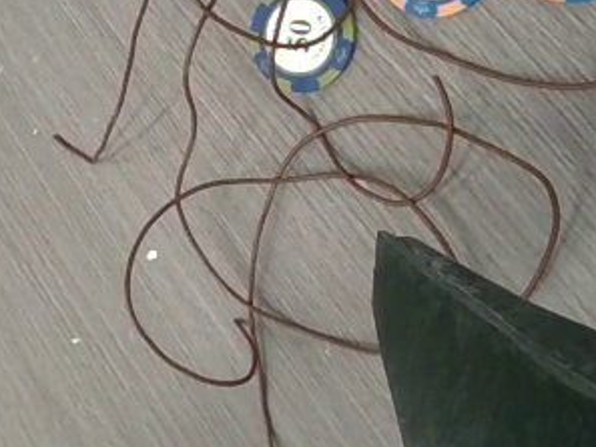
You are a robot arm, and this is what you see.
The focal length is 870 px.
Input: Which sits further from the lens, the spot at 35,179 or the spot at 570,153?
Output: My answer is the spot at 35,179.
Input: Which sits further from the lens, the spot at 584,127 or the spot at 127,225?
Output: My answer is the spot at 127,225.
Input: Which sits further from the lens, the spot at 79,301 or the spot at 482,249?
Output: My answer is the spot at 79,301.
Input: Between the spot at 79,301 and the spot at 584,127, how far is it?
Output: 21.7 cm
